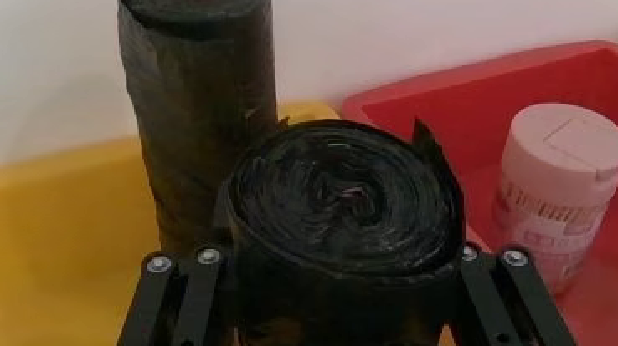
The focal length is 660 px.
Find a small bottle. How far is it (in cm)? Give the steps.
Pixel: (566, 152)
Edges: (500, 177), (604, 212)
Size in the image = sqrt((604 - 500)^2 + (212 - 177)^2) = 110 px
True size ≈ 4.7 cm
Distance from the camera = focal length * true size / size in the image = 660 * 4.7 / 110 = 28.2 cm
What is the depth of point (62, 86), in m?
0.276
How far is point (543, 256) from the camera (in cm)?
30.9
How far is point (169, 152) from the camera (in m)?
0.213
